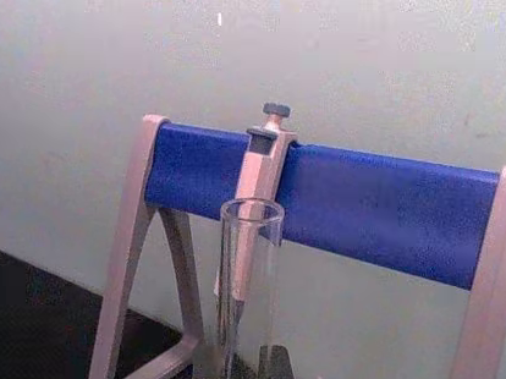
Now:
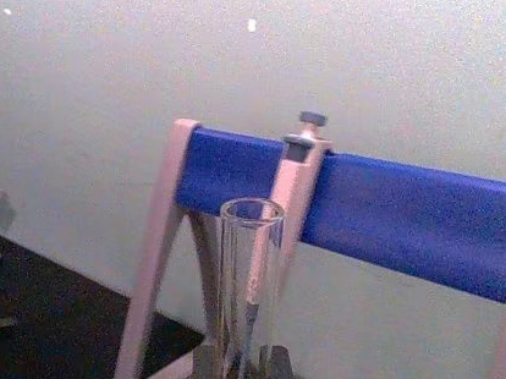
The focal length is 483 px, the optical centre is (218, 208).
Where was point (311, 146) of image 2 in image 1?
[274, 137]
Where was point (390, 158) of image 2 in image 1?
[359, 149]
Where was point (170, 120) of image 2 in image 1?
[138, 116]
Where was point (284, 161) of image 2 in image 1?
[248, 154]
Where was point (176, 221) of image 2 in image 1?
[147, 219]
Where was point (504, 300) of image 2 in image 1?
[469, 286]
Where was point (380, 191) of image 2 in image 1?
[345, 181]
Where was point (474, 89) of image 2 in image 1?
[439, 78]
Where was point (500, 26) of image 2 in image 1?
[462, 14]
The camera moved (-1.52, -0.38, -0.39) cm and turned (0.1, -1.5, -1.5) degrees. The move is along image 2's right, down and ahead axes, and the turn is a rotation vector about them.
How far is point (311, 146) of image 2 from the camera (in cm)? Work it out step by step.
Same point in image 1: (274, 137)
Lens distortion: small
With the camera's turn undone = (274, 137) rotated by (-0.1, 1.5, 1.5) degrees = (289, 139)
Disparity in x = 289 - 311 = -22 px
Pixels from centre = 289 - 218 = 71 px
Depth = (focal length * move right - pixels from centre * move ahead) / disparity = (483 * (-1.52) - 71 * (-0.39)) / (-22) = (-734.16 - (-27.69)) / (-22) = -706.47 / (-22) = 32.1 cm
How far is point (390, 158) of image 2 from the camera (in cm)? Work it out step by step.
Same point in image 1: (359, 149)
Lens distortion: small
With the camera's turn undone = (359, 149) rotated by (-0.1, 1.5, 1.5) degrees = (374, 153)
Disparity in x = 374 - 390 = -16 px
Pixels from centre = 374 - 218 = 156 px
Depth = (focal length * move right - pixels from centre * move ahead) / disparity = (483 * (-1.52) - 156 * (-0.39)) / (-16) = (-734.16 - (-60.84)) / (-16) = -673.32 / (-16) = 42.1 cm
